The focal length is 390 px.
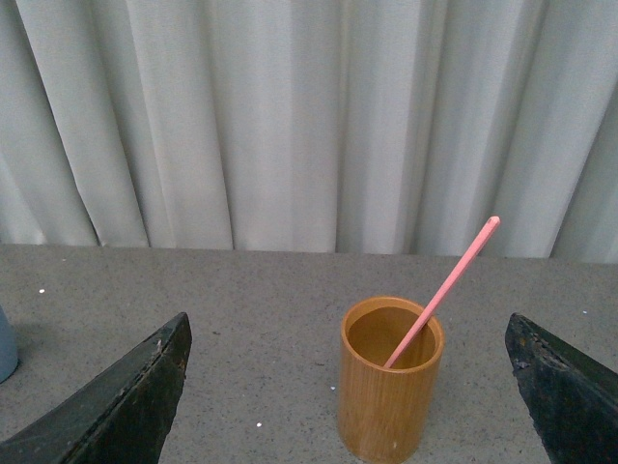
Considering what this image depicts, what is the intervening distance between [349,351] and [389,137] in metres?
0.347

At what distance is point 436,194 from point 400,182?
93 millimetres

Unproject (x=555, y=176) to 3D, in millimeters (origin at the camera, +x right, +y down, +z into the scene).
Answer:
(360, -88, 557)

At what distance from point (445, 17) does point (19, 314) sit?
689mm

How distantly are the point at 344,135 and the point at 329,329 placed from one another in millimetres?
284

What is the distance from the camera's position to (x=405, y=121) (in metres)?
0.524

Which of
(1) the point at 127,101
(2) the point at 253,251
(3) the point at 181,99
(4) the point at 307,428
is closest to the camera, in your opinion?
(4) the point at 307,428

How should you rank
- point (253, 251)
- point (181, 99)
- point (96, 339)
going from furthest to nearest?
point (253, 251), point (181, 99), point (96, 339)

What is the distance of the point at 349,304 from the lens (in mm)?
528

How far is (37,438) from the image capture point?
0.204 ft

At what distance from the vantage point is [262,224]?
0.629m

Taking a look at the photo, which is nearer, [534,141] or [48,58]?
[48,58]

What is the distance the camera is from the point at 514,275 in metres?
0.585

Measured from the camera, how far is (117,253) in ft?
2.066

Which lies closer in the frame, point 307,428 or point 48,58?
point 307,428

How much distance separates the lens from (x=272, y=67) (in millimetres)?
491

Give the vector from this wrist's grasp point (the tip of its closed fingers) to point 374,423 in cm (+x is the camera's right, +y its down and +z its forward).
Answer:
(4.5, 13.0, 21.2)

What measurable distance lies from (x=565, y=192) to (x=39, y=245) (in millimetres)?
852

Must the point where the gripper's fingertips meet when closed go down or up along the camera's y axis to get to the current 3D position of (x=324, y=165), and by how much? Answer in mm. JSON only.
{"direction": "up", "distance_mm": 126}

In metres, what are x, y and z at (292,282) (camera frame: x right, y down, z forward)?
(-0.025, 0.068, 0.567)

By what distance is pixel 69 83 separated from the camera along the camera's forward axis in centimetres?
49.5

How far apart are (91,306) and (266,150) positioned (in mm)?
326

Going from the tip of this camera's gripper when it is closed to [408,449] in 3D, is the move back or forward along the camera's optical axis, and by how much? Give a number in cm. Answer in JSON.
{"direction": "forward", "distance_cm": 23.9}

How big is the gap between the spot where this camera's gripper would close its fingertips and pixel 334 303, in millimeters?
436

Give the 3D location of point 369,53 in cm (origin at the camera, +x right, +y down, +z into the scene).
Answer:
(7.9, -24.3, 50.7)

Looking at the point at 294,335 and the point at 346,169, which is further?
the point at 346,169

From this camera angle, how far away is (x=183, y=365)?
0.096 metres
